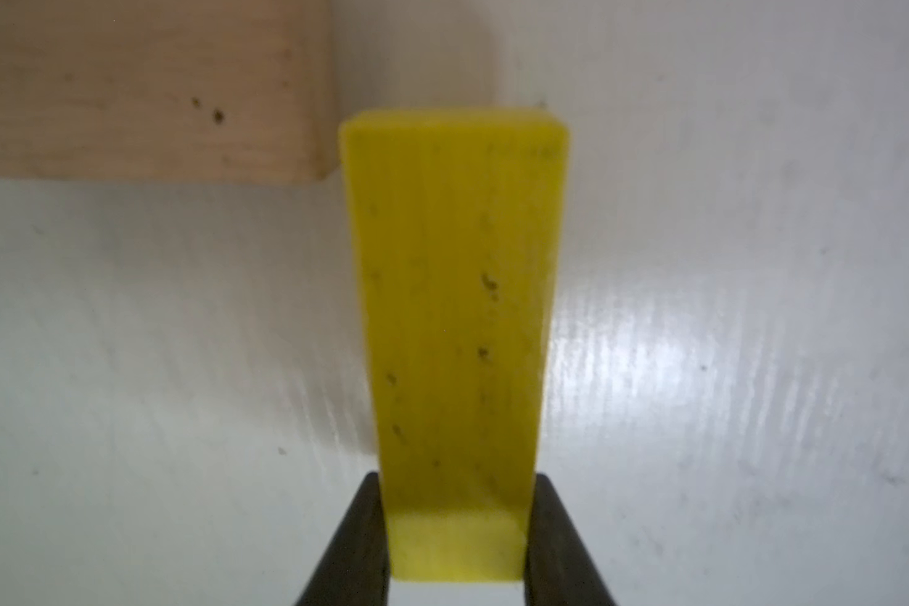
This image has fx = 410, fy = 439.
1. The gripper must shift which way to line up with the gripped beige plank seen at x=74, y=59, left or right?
left
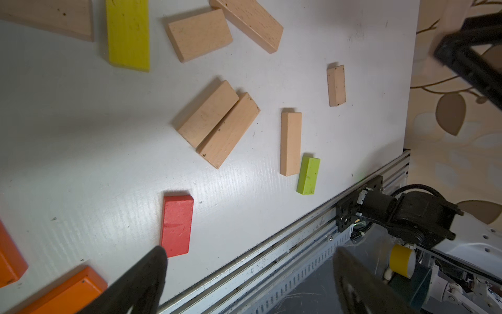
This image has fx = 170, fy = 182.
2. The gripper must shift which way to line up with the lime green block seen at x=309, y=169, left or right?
right
